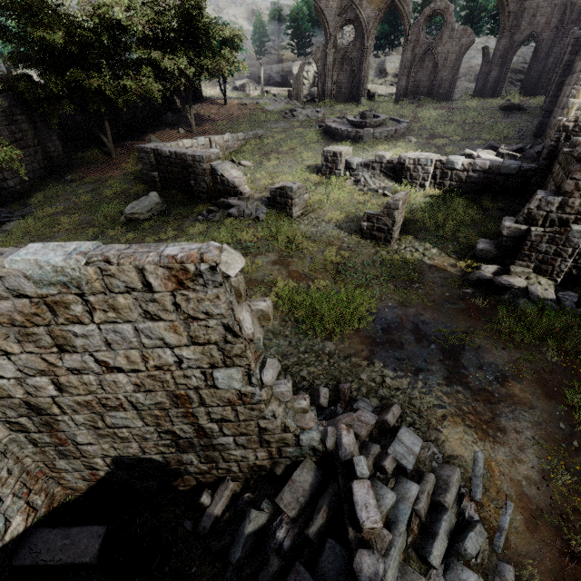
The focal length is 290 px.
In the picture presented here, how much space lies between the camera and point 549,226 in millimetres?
8898

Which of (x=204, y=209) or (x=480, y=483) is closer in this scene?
(x=480, y=483)

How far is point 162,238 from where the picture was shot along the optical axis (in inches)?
515

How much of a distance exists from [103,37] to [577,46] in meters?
27.0

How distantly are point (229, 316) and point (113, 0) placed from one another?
86.3ft

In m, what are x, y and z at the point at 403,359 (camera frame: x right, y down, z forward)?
(3.01, 1.85, 7.75)

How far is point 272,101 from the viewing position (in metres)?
33.2

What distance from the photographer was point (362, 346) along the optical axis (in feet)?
26.9

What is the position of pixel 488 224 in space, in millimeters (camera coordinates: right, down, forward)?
(8060, -2674, 11805)

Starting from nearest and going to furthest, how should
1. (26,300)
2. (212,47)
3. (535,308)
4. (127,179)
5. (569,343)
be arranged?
(26,300) → (569,343) → (535,308) → (127,179) → (212,47)

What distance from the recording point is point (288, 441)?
4.96 meters

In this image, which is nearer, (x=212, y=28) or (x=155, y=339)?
(x=155, y=339)

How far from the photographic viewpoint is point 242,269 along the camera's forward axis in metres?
10.0

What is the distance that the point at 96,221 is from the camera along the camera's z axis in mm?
15055

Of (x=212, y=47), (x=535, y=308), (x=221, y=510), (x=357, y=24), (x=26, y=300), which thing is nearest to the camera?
(x=26, y=300)

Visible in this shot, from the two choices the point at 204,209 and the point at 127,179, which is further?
the point at 127,179

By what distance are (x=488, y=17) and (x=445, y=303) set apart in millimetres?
59206

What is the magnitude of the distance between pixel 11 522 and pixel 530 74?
39528 mm

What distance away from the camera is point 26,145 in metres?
19.9

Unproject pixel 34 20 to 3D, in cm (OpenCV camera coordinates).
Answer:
(-1421, -1502, 1616)

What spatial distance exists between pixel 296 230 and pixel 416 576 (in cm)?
1052

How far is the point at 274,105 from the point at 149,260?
35400mm

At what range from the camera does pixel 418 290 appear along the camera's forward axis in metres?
9.84
